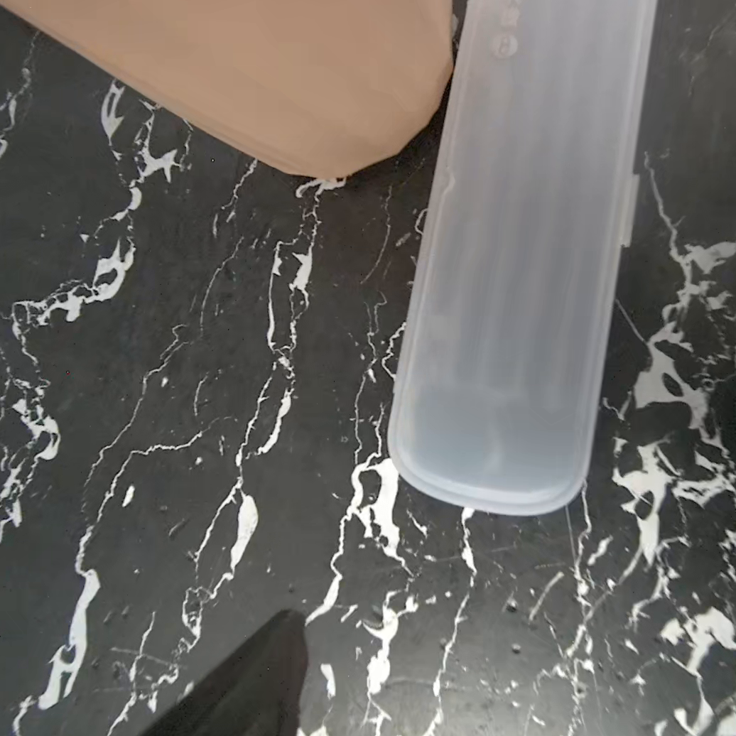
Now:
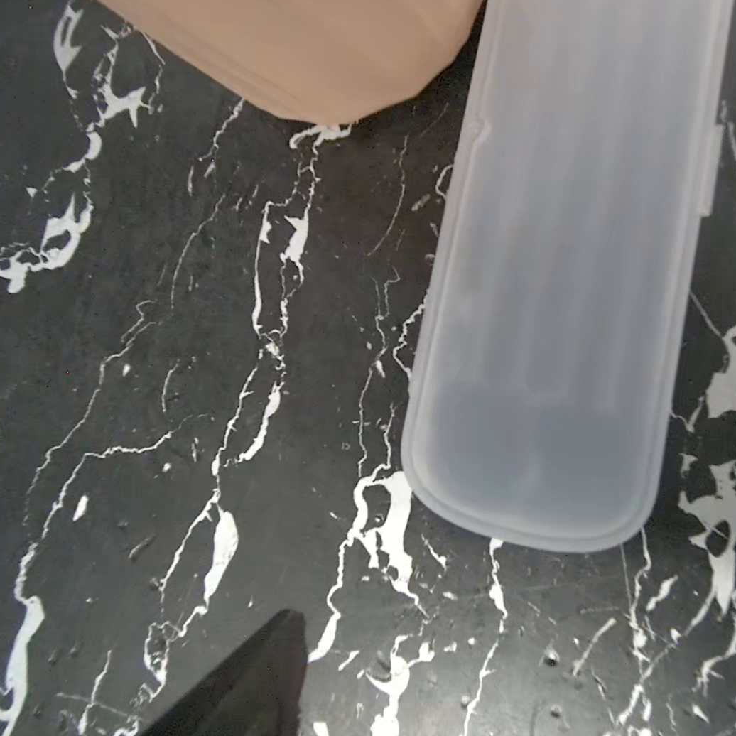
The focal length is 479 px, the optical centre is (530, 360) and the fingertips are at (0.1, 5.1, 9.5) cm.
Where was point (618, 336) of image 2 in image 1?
[558, 343]
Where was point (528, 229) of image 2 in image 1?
[488, 259]
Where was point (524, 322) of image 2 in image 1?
[485, 334]
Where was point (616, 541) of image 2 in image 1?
[560, 504]
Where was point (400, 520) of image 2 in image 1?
[389, 498]
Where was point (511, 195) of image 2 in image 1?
[474, 232]
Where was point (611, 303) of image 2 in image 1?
[552, 317]
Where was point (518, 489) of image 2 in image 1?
[483, 467]
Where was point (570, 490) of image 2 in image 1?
[524, 465]
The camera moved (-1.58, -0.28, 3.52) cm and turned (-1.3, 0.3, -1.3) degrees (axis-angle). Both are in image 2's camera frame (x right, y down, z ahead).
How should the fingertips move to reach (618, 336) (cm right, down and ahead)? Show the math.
In image 1: (558, 343)
Lens distortion: small
Without the rotation = (558, 343) rotated by (1.3, -0.3, 1.3) degrees = (556, 333)
Parallax in x = 556 - 618 = -62 px
Pixels from centre = 556 - 530 = 26 px
Depth = (focal length * move right - pixels from centre * move ahead) / parallax = (479 * (-1.58) - 26 * 3.52) / (-62) = (-756.82 - 91.52) / (-62) = -848.34 / (-62) = 13.7 cm
Right of the camera = (x - centre x) * depth / focal length = (618 - 530) * 13.7 / 479 = 2.5 cm
Down from the camera = (y - centre y) * depth / focal length = (336 - 360) * 13.7 / 479 = -0.7 cm
From the fingertips = (right, down, depth) - fingertips = (2.5, -0.7, 13.7) - (0.1, 5.1, 9.5) = (2.4, -5.8, 4.2) cm
Would closing now pinch that exact spot? no
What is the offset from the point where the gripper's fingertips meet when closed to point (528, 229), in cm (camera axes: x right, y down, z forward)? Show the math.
In image 1: (488, 259)
Lens distortion: small
Without the rotation = (488, 259) rotated by (1.3, -0.3, 1.3) degrees = (488, 247)
Parallax in x = 488 - 528 = -40 px
Pixels from centre = 488 - 530 = -42 px
Depth = (focal length * move right - pixels from centre * move ahead) / parallax = (479 * (-1.58) - (-42) * 3.52) / (-40) = (-756.82 - (-147.84)) / (-40) = -608.98 / (-40) = 15.2 cm
Right of the camera: about -0.1 cm
Down from the camera: about -3.9 cm
From the fingertips = (right, down, depth) - fingertips = (-0.1, -3.9, 15.2) - (0.1, 5.1, 9.5) = (-0.2, -9.0, 5.7) cm
Would closing now pinch that exact spot? no
